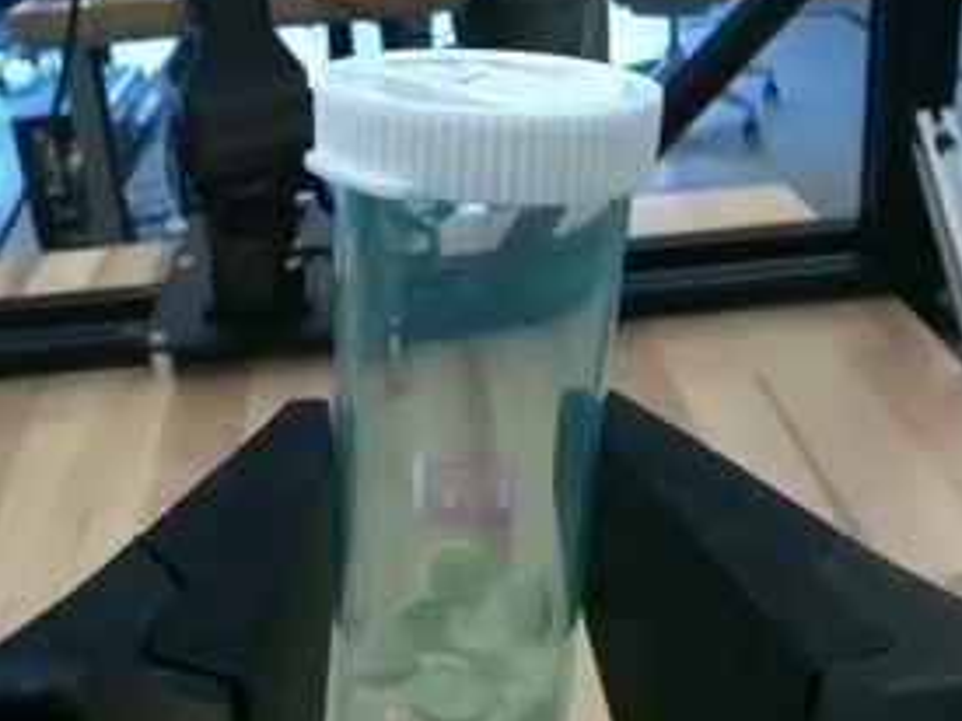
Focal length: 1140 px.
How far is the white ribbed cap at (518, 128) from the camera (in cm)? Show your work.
Real span ≈ 2.4 cm
Opposite edges: (314, 118), (657, 135)
Span in the image = √((657 − 314)² + (135 − 118)²) = 343 px
Depth = focal length × real span / span in the image = 1140 × 2.4 / 343 = 8.0 cm
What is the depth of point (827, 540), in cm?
7.4
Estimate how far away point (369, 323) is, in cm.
8.8
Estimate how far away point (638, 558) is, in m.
0.083
